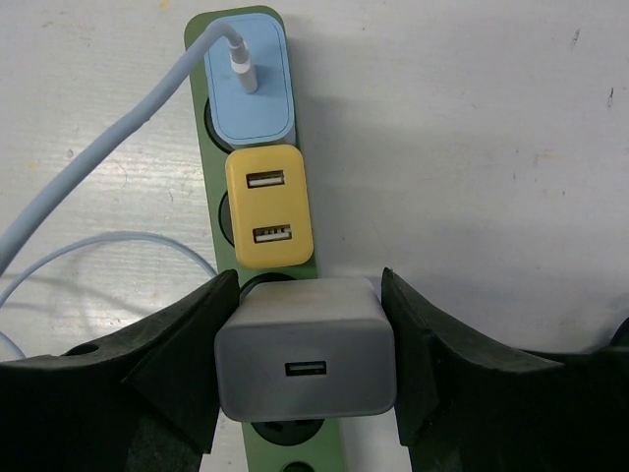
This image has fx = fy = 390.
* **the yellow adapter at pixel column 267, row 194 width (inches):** 1.0
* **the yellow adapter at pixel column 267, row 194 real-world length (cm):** 3.9
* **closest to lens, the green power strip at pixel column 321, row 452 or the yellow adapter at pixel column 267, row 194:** yellow adapter
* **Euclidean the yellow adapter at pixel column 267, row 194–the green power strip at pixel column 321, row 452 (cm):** 12.9
